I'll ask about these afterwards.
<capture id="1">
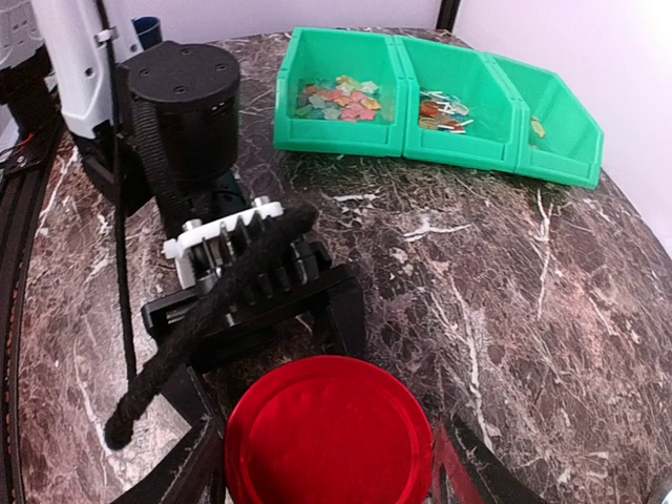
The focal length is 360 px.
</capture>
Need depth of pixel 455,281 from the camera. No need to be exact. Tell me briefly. Close to 28 centimetres.
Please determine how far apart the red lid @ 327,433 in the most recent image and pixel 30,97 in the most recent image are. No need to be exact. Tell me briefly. It comes to 50 centimetres.
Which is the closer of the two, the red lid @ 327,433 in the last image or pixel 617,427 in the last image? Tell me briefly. The red lid @ 327,433 in the last image, by the look of it.
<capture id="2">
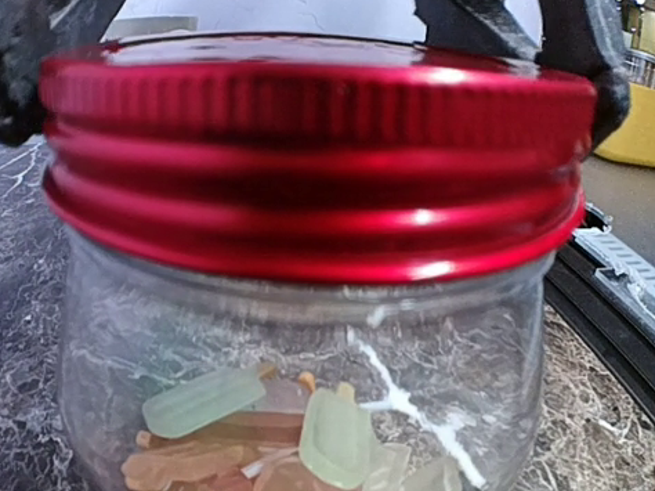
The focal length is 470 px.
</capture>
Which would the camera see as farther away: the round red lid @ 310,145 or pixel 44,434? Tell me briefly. Pixel 44,434 is deeper.
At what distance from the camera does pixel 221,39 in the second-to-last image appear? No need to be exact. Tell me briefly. Its depth is about 58 centimetres.
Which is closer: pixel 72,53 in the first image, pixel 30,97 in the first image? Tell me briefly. Pretty sure it's pixel 72,53 in the first image.
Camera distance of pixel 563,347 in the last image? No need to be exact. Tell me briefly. Approximately 22 centimetres.
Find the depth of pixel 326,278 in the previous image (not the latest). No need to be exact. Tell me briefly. About 17 centimetres from the camera.
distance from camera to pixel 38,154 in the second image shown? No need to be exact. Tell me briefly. The camera is 44 centimetres from pixel 38,154 in the second image shown.
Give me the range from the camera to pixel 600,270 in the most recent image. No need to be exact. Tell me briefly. It's 29 centimetres away.
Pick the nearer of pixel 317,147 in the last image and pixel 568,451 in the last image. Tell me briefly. That would be pixel 317,147 in the last image.
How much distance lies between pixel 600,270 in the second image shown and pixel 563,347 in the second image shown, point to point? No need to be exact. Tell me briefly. The distance is about 10 centimetres.
